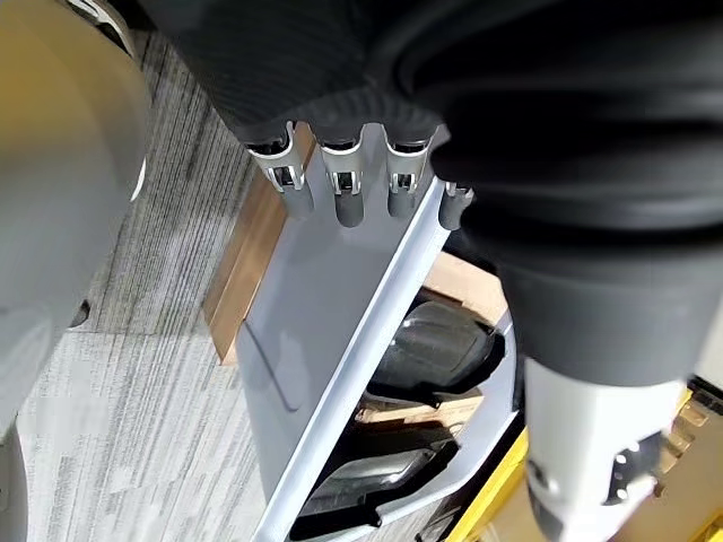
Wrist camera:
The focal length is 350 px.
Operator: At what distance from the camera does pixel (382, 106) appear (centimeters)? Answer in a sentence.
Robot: Along the camera's viewing axis, pixel (382, 106) is 7.9 cm out.
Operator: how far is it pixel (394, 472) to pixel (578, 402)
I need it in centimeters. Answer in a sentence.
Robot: Between pixel (394, 472) and pixel (578, 402), the distance is 41.1 cm.
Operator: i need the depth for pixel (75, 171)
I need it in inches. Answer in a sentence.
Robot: In this image, the depth of pixel (75, 171) is roughly 5.8 in.
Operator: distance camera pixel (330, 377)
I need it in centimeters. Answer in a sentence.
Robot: Pixel (330, 377) appears at a camera distance of 30.8 cm.
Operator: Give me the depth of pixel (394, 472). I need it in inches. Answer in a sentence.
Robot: Along the camera's viewing axis, pixel (394, 472) is 16.7 in out.
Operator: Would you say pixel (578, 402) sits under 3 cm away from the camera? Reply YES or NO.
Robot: NO
